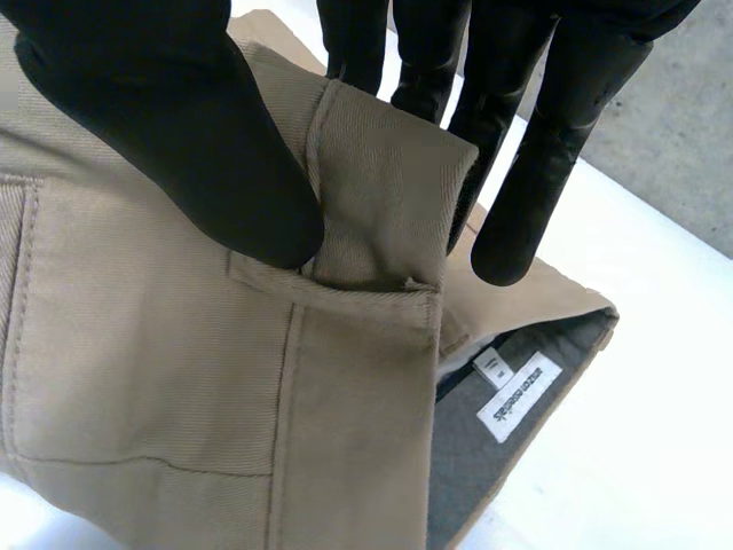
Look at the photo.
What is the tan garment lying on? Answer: A white surface
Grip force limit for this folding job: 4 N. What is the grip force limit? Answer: 4 N
From the camera, how far is pixel <716, 329>? Answer in millimeters. Answer: Roughly 392 millimetres.
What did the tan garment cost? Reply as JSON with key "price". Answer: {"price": "can't tell from the photo"}
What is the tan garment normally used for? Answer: It is normally worn as clothing.
If I'm looking through this camera, how far away is the small label seen at <515, 395>? Answer in millimeters. Answer: Roughly 233 millimetres.
Next, the distance between pixel <604, 197> and the small label seen at <515, 395>. Answer in millimeters. Answer: Roughly 404 millimetres.
